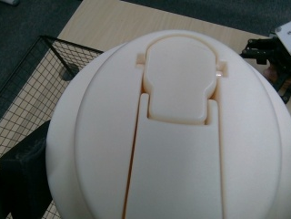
What distance is pixel (x=170, y=70) from the camera at in cm? -> 7.0
From where the camera stands, is pixel (x=247, y=81) or pixel (x=12, y=90) closer? -> pixel (x=247, y=81)
Compare the depth of pixel (x=1, y=75) and the lid at (x=176, y=132). Which is farther? -> pixel (x=1, y=75)
